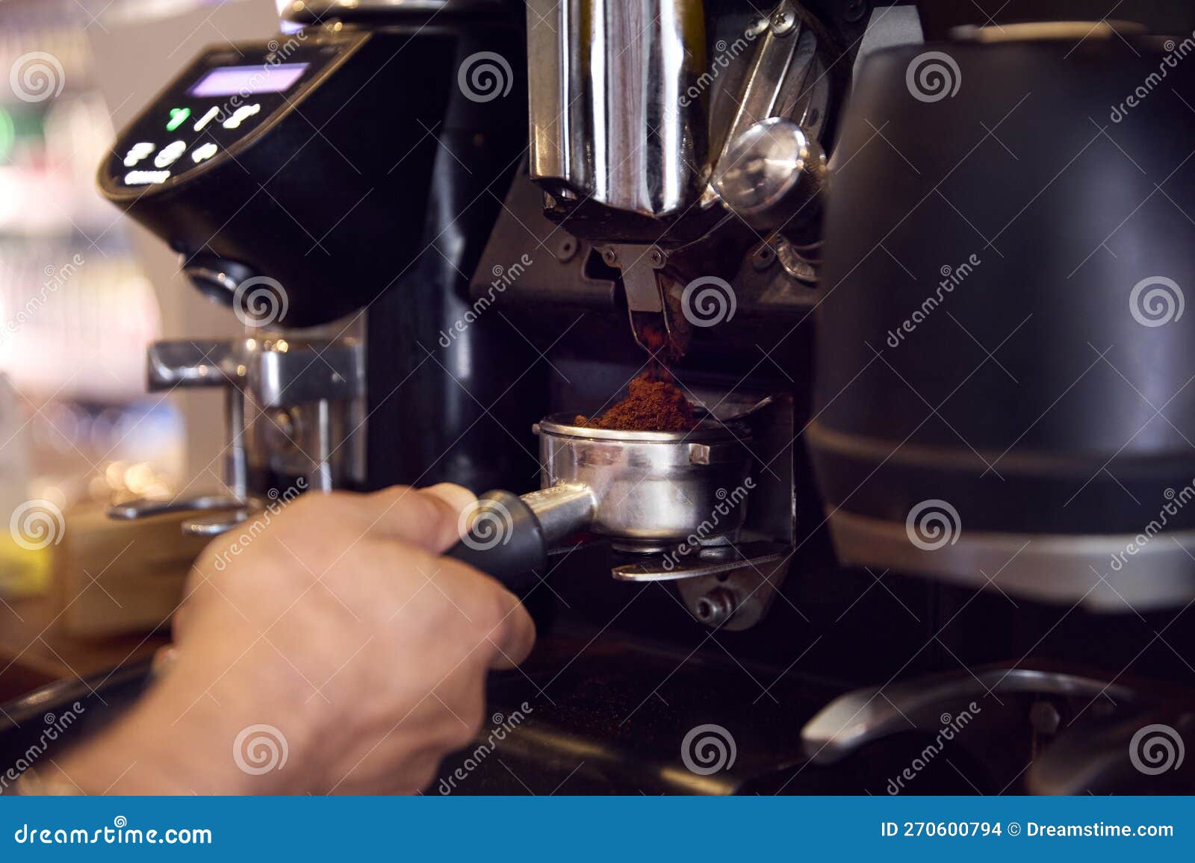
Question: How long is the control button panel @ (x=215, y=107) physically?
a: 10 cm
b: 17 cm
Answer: a

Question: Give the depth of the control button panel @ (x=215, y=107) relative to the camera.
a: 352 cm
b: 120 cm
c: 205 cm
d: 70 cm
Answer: d

